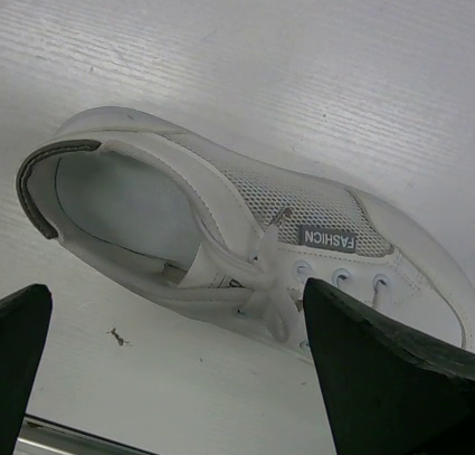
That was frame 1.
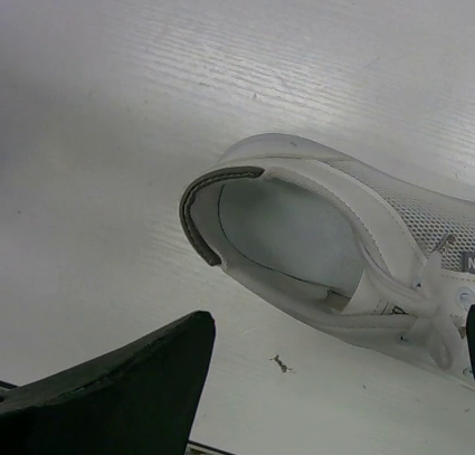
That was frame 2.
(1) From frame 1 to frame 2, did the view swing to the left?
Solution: yes
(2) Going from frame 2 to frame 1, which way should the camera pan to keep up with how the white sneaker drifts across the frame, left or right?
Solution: left
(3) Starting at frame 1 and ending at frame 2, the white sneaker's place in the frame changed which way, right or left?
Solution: right
